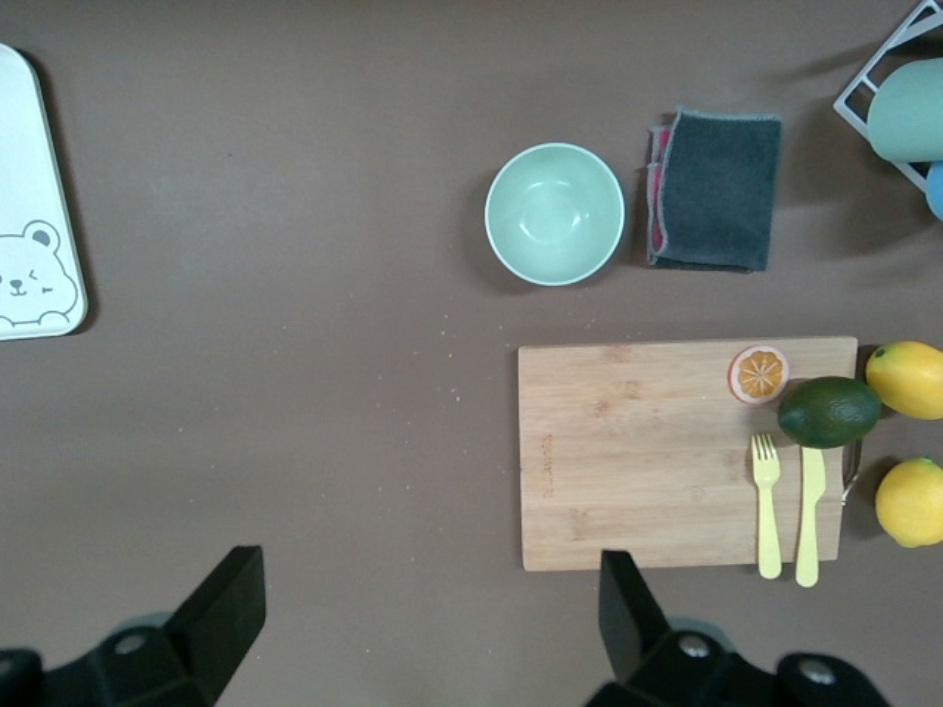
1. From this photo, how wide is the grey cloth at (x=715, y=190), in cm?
12.0
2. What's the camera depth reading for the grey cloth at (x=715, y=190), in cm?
52.1
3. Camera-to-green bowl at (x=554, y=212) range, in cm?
53.0
